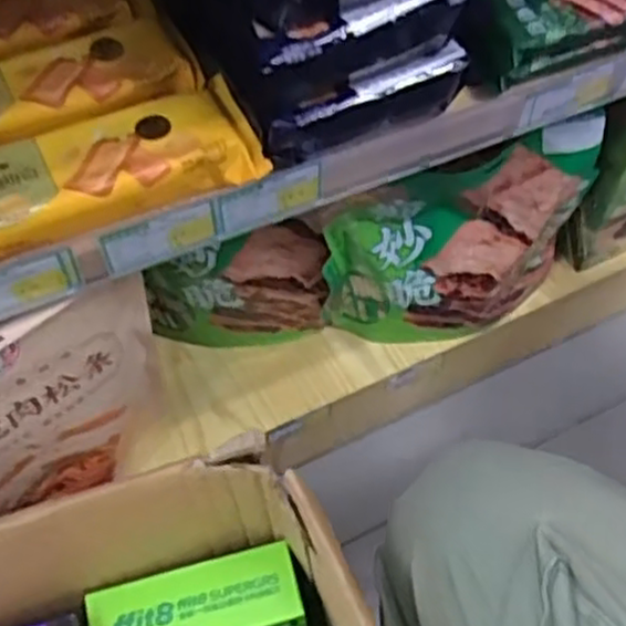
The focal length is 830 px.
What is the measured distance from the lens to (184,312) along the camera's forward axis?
2.667 feet

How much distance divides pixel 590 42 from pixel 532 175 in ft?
0.547

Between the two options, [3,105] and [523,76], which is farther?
[523,76]

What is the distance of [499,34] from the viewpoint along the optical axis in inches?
21.78

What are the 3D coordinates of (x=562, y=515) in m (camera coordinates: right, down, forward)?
(0.149, 0.121, 0.484)

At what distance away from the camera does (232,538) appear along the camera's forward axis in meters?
0.576

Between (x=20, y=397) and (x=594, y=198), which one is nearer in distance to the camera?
(x=20, y=397)

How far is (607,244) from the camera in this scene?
0.894m

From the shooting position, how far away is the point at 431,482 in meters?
0.542

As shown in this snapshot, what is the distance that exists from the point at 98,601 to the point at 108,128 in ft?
1.010

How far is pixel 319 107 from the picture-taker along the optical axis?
0.506 metres

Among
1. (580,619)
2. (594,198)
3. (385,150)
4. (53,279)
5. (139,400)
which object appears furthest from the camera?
(594,198)

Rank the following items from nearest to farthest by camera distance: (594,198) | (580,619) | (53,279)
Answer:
1. (580,619)
2. (53,279)
3. (594,198)

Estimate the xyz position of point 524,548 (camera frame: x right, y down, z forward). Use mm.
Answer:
(123, 136, 471)

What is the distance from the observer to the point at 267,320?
83.0cm

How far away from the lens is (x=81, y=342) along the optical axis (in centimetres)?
60.5

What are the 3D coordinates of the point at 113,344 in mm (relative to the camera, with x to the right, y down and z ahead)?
(-148, 24, 632)

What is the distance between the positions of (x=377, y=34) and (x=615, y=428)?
2.115ft

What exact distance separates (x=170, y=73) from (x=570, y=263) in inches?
20.61

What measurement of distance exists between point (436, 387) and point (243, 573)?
0.406 meters

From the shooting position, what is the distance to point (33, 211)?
479 millimetres

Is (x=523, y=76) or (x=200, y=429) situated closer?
(x=523, y=76)

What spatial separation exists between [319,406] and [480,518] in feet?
1.127
